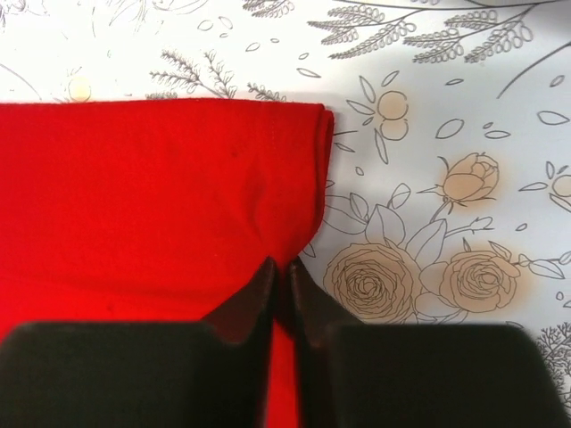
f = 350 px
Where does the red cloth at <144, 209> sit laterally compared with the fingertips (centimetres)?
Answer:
Roughly 6.3 centimetres left for the red cloth at <144, 209>.
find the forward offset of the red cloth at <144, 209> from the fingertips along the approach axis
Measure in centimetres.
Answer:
Approx. 2.3 centimetres.
